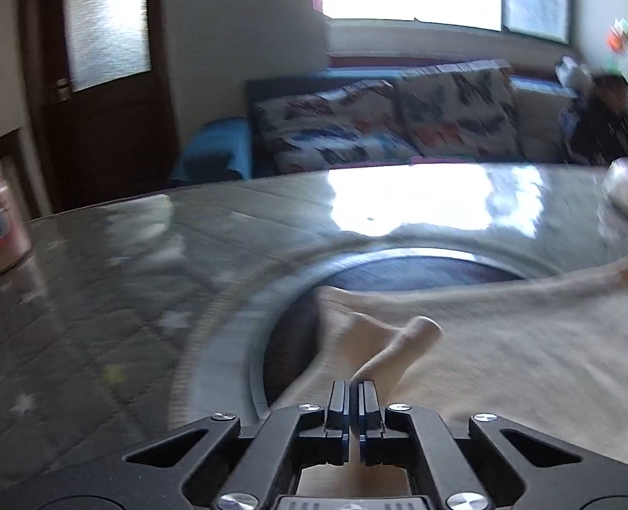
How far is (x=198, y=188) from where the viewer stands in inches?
20.42

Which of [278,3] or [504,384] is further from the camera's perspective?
[278,3]

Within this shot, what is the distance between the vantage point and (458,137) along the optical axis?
170.5cm

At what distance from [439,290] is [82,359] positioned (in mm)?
268

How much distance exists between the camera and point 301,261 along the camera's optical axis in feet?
1.09

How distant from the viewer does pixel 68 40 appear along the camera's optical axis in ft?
5.65

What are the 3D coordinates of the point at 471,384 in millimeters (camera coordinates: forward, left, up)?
(200, -88, -72)

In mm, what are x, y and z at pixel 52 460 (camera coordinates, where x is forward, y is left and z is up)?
(168, 157, -112)

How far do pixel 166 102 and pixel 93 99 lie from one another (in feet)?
1.70

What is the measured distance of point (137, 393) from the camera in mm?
214

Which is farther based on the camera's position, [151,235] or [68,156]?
[68,156]

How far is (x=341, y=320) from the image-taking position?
24.0cm

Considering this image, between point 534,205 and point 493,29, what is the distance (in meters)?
2.77

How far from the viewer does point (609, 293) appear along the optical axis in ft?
0.82

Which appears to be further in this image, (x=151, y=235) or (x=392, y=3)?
(x=392, y=3)

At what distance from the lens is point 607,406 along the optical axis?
0.17m

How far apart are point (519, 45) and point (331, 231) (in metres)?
2.89

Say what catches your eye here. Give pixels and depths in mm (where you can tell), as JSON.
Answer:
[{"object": "sofa", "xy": [403, 118], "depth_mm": 1712}, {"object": "cream shirt", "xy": [535, 340], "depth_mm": 223}, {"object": "round glass-topped table", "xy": [112, 293]}]
